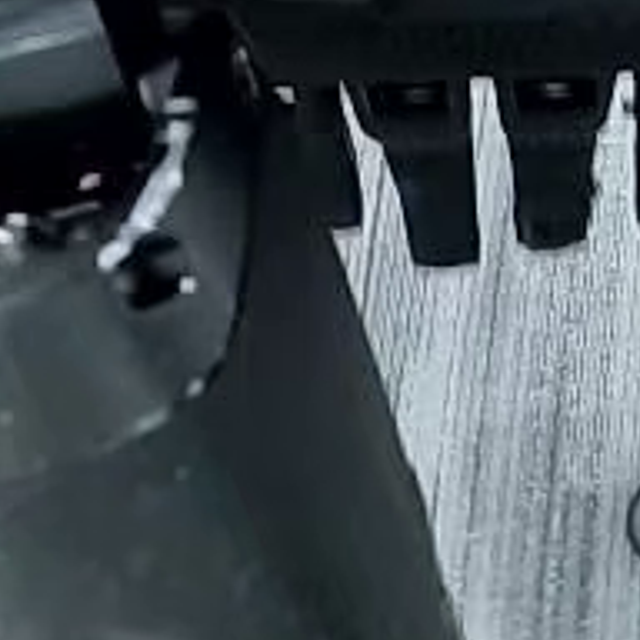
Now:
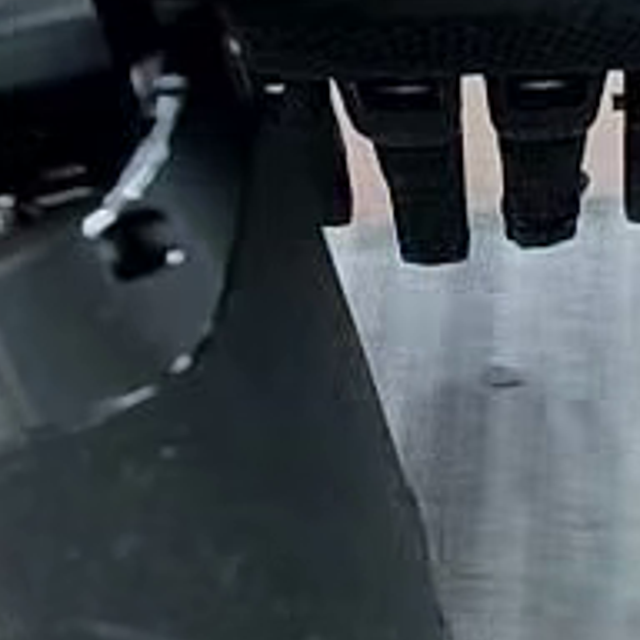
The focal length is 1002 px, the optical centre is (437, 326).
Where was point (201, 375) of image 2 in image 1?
on the gripper
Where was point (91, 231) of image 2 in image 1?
moved
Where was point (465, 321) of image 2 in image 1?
out of view
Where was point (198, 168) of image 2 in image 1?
on the gripper
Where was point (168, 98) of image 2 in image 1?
on the gripper
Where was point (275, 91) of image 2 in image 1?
on the gripper
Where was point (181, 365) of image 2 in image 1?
on the gripper
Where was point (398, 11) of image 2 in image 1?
on the gripper
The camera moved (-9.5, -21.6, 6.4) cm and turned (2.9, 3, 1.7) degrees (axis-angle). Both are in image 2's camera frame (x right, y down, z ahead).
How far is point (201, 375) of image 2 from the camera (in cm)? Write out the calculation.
Match in image 1: it moves with the camera, so can't triangulate
Depth ~ 6.9 cm
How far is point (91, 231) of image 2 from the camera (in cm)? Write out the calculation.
Match in image 1: it moved, so can't triangulate
Depth ~ 6.2 cm
